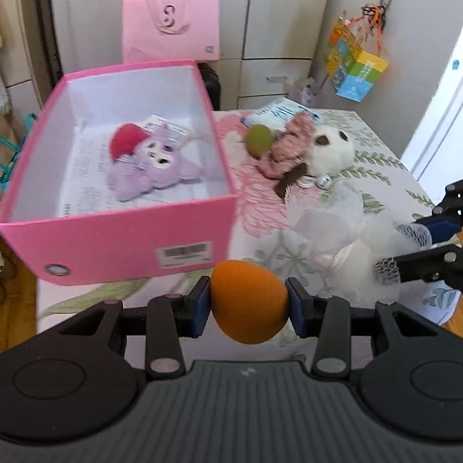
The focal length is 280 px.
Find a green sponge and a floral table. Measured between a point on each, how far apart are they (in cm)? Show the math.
Green sponge: at (259, 143), depth ≈ 39.4 cm
Floral table: at (375, 173), depth ≈ 42.9 cm
Offset in the image plane ≈ 19.7 cm
Depth offset = 42.9 − 39.4 = 3.5 cm
Distance = √(offset in the image plane² + depth offset²) = √(19.7² + 3.5²) = 20.0 cm
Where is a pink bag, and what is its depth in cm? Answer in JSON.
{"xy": [171, 25], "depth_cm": 71.9}
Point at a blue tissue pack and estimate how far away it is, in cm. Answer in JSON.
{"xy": [280, 114], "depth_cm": 46.7}
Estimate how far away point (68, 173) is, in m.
0.340
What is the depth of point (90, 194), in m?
0.324
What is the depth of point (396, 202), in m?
0.393
